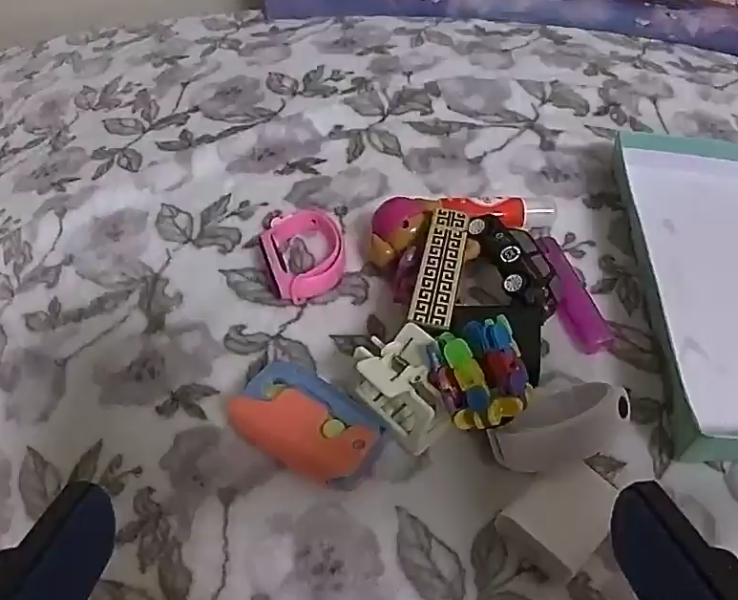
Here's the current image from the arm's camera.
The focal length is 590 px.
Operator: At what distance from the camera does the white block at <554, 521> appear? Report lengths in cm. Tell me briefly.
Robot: Roughly 22.1 centimetres.
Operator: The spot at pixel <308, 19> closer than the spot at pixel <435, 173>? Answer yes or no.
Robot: No.
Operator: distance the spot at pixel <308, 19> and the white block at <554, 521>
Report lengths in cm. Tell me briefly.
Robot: Just about 55.4 centimetres.
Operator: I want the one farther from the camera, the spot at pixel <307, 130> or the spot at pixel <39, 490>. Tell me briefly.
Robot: Probably the spot at pixel <307, 130>.
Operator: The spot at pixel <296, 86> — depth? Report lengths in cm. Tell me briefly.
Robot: Somewhere near 49.3 centimetres.
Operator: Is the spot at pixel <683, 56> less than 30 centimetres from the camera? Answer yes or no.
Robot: No.
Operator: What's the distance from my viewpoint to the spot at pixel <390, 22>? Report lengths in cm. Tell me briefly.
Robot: I'd estimate 56.4 centimetres.
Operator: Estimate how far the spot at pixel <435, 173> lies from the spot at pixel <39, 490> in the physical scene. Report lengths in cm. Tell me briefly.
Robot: They're about 32.3 centimetres apart.
